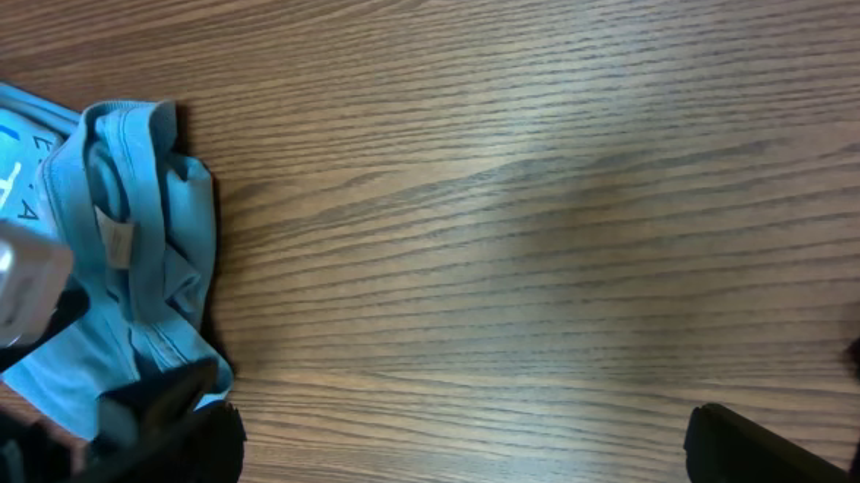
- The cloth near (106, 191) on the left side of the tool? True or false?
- true
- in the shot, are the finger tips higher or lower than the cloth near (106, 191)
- lower
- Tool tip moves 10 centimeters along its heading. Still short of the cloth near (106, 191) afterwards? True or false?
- true
